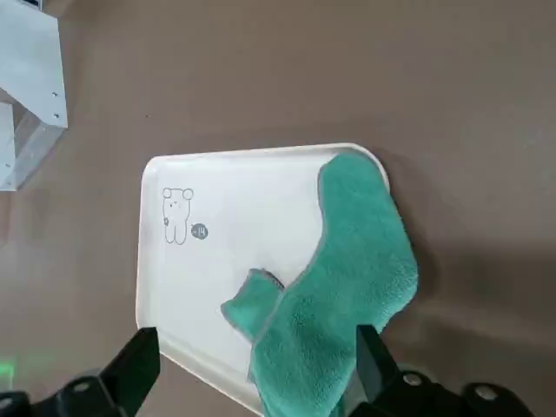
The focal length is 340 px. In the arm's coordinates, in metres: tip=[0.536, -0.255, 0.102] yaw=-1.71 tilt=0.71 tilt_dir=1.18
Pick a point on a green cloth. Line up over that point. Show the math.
Green cloth: at (348, 286)
Spot straight below the gripper: (338, 300)
Offset right in the picture ≈ 0.007 m
Offset up in the picture ≈ 0.009 m
Picture right, in the arm's axes = (cos(yaw), sin(yaw)) = (cos(-1.71), sin(-1.71)) = (-0.139, -0.990)
Picture up, in the arm's axes = (-sin(yaw), cos(yaw)) = (0.990, -0.139)
Move = offset right * picture right + offset up * picture up = 0.007 * (-0.139, -0.990) + 0.009 * (0.990, -0.139) = (0.008, -0.008) m
New position = tip + move = (0.536, -0.255) + (0.008, -0.008) = (0.544, -0.263) m
Length of the move = sqrt(0.008^2 + (-0.008)^2) = 0.011 m
Lined up before moving (within 0.02 m)? 0.011 < 0.02, so yes
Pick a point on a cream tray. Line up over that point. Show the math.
Cream tray: at (214, 253)
Spot straight below the gripper: (338, 300)
Offset right in the picture ≈ -0.158 m
Offset up in the picture ≈ 0.020 m
Picture right, in the arm's axes = (cos(yaw), sin(yaw)) = (cos(-1.71), sin(-1.71)) = (-0.139, -0.990)
Picture up, in the arm's axes = (-sin(yaw), cos(yaw)) = (0.990, -0.139)
Move = offset right * picture right + offset up * picture up = -0.158 * (-0.139, -0.990) + 0.020 * (0.990, -0.139) = (0.042, 0.154) m
New position = tip + move = (0.536, -0.255) + (0.042, 0.154) = (0.578, -0.101) m
Length of the move = sqrt(0.042^2 + 0.154^2) = 0.160 m
Lined up before moving (within 0.02 m)? 0.160 >= 0.02, so no
